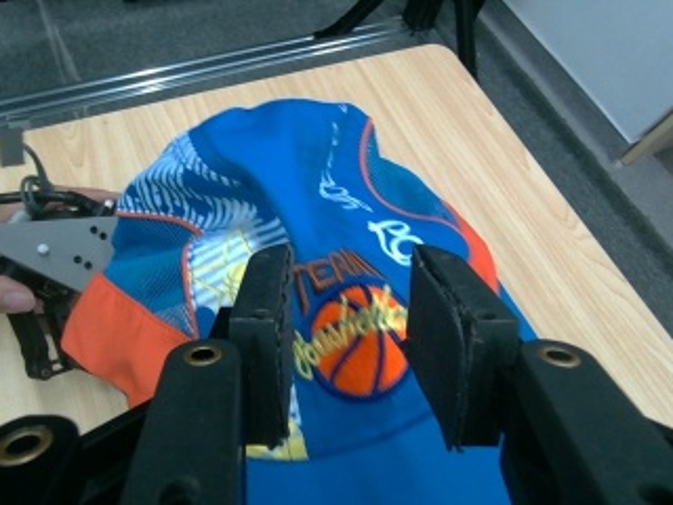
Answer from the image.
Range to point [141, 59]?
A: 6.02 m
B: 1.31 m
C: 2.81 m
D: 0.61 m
B
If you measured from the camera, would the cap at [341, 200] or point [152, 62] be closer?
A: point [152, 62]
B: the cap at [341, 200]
B
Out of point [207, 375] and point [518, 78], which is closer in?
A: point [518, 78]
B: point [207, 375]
B
